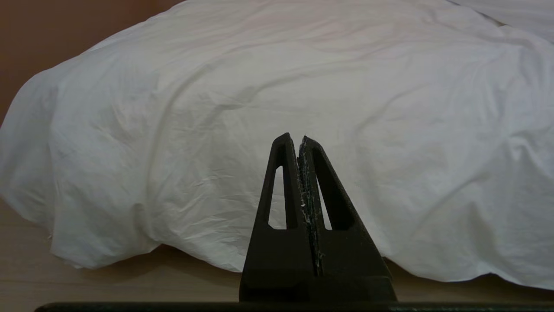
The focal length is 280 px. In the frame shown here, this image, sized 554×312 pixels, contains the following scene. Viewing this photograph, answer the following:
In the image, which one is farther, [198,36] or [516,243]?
[198,36]

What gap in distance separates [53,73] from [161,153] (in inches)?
12.38

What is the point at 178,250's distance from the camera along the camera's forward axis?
85.6 centimetres

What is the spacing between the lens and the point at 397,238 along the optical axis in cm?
49.8

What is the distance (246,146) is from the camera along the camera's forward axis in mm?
503

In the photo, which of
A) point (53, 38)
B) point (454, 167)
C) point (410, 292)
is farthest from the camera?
point (53, 38)

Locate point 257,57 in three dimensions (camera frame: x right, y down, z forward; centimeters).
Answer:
(-3.9, -19.1, 54.5)

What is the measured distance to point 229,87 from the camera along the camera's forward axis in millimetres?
506

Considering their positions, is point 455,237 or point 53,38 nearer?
point 455,237

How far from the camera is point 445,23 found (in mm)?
827

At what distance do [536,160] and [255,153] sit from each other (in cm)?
48.0

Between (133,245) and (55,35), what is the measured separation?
143.7 cm

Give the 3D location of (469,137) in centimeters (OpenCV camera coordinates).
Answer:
(33.0, -3.1, 47.7)

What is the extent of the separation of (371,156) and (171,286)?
0.658 meters

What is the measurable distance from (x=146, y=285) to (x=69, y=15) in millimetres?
1548

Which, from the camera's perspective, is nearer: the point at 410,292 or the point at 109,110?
the point at 109,110

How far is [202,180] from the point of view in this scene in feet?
1.770

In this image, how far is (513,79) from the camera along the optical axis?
511mm

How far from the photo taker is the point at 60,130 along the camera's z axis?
0.530m

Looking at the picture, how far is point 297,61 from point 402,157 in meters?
0.259

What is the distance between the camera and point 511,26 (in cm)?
79.5

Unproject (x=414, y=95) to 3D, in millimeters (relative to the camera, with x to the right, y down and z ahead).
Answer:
(245, -108, 499)

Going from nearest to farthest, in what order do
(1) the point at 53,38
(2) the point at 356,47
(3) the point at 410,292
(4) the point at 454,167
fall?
(4) the point at 454,167, (2) the point at 356,47, (3) the point at 410,292, (1) the point at 53,38
